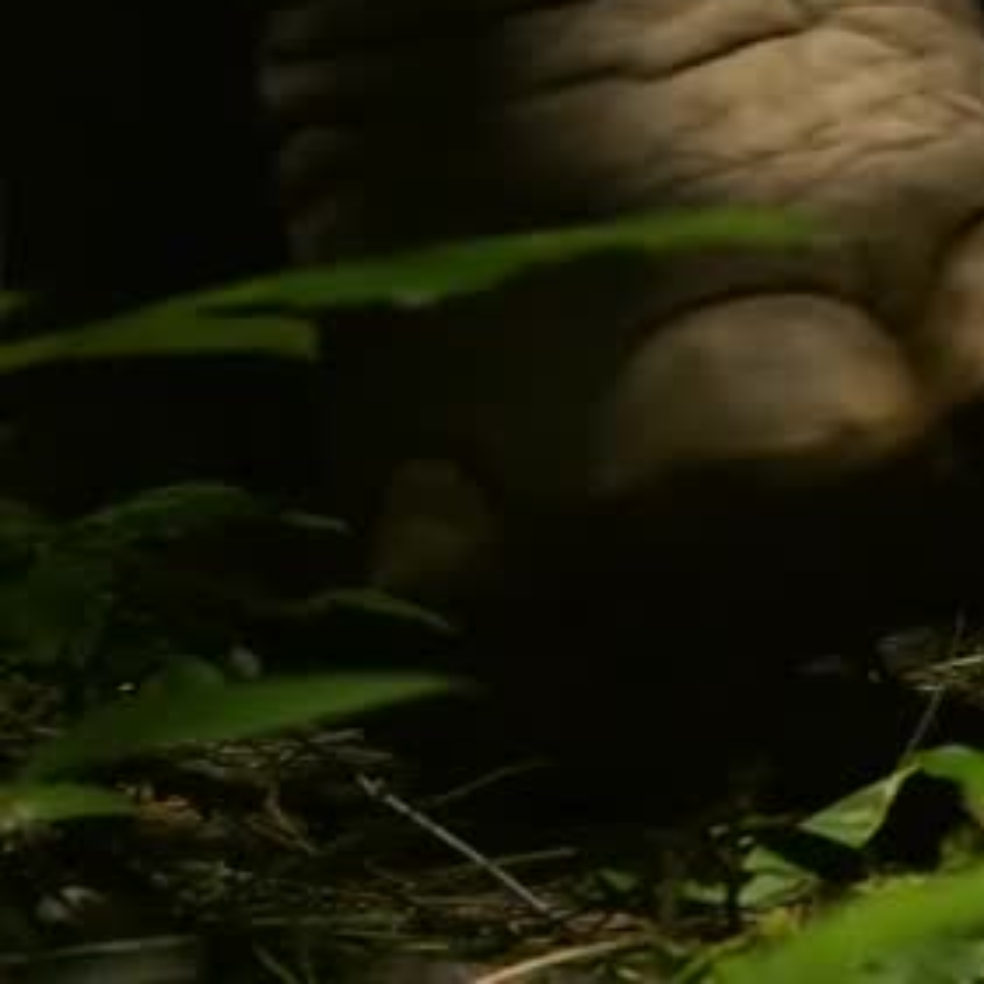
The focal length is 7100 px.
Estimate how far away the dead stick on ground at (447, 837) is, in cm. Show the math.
Endpoints: (356, 775), (563, 922)
Actual size ≈ 8.0 cm
Apparent size = sqrt((563 - 356)^2 + (922 - 775)^2) = 254 px
Depth = focal length * actual size / apparent size = 7100 * 8.0 / 254 = 223.6 cm
